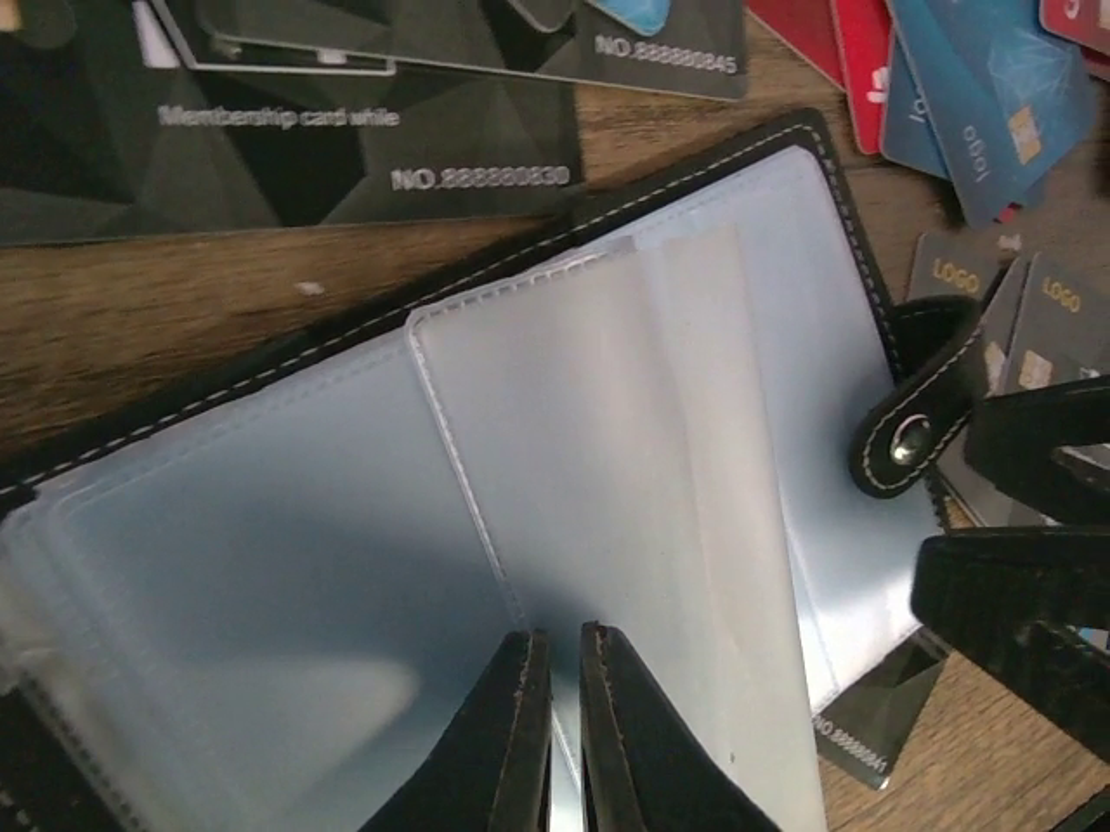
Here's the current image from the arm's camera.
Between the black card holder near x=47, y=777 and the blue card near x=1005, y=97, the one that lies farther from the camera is the blue card.
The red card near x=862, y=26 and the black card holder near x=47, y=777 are 172 millimetres apart.
